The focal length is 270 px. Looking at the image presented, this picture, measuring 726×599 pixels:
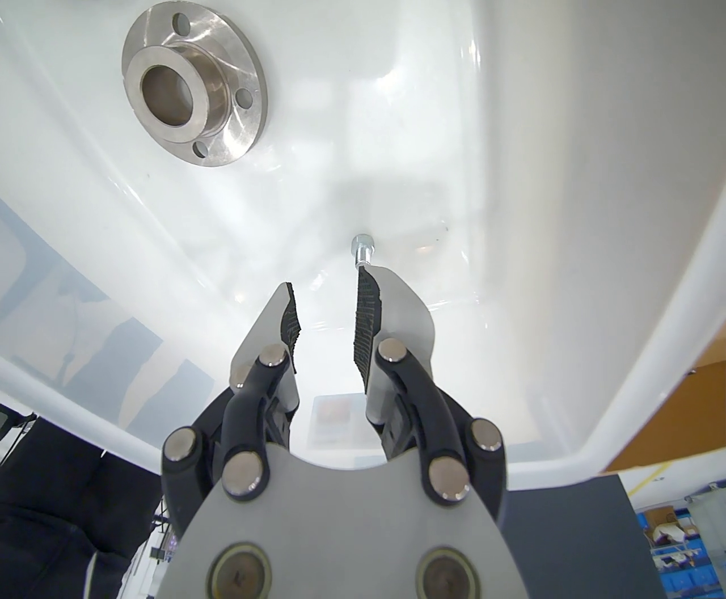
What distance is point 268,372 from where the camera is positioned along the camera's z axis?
82 millimetres

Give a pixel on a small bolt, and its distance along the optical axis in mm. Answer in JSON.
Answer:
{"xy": [361, 249], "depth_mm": 148}

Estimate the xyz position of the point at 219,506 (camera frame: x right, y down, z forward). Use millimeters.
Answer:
(-26, 43, 53)

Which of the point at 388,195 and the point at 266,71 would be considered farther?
the point at 388,195

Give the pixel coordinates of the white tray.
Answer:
(623, 283)

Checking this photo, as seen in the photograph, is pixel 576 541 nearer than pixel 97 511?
No

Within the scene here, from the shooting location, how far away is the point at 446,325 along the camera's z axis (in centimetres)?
18.5

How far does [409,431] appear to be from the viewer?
0.071m

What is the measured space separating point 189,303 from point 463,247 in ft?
0.602

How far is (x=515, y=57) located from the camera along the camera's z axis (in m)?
0.090

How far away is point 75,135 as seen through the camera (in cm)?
12.0

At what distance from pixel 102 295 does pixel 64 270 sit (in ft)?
0.087

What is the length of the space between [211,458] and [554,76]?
0.539 feet

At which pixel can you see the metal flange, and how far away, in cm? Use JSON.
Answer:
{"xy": [193, 107], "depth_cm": 9.1}

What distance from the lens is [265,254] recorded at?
16.0 cm

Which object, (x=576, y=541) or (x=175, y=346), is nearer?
(x=175, y=346)

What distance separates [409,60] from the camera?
9.6 cm

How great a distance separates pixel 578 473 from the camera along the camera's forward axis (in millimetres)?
96

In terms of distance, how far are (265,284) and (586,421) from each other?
16.8cm

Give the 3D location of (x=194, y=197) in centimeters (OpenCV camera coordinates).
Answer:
(-7.9, -4.7, 13.9)
